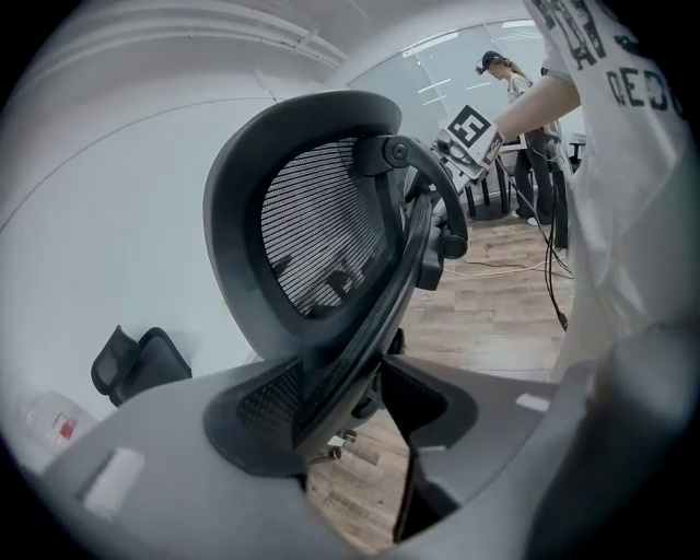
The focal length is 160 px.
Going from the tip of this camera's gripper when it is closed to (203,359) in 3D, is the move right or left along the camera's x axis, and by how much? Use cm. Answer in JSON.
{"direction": "left", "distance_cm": 80.4}

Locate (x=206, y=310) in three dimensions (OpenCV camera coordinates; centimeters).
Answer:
(-79.5, 19.2, 75.3)

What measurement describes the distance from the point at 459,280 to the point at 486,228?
0.854 meters

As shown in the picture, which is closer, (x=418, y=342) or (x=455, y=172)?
(x=455, y=172)

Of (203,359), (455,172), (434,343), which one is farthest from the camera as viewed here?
(434,343)

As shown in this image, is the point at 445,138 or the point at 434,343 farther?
the point at 434,343

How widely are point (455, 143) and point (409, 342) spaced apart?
112.9 cm

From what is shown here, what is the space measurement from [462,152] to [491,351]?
1011 millimetres

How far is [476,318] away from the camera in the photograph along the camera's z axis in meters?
0.893

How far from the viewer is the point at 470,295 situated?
104.1 cm

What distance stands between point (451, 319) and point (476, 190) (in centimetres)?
194.8

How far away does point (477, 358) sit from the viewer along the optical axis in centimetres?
72.1

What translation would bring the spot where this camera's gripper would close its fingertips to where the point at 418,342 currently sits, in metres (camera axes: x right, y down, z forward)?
(0.476, 0.401, 0.911)

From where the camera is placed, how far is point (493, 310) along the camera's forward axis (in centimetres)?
85.7

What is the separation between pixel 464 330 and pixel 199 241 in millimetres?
1688

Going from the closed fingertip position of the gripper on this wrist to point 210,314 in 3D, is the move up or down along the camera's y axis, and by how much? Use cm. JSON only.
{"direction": "down", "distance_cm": 16.5}

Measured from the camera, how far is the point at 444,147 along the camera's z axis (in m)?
0.213

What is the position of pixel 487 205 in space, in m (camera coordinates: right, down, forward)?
(1.910, -0.973, 1.736)

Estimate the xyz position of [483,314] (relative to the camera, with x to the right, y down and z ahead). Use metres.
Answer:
(0.896, 0.251, 0.880)

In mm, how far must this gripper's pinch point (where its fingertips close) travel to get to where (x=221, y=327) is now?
1047

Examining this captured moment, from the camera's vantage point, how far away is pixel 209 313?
765 millimetres

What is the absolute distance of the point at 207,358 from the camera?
0.703 m

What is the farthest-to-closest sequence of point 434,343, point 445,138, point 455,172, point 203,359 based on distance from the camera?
point 434,343, point 203,359, point 455,172, point 445,138

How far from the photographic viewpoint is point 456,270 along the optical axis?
50.72 inches

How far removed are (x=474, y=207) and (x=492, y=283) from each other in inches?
48.62

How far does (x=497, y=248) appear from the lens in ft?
3.873

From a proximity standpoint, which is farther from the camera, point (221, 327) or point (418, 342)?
point (418, 342)
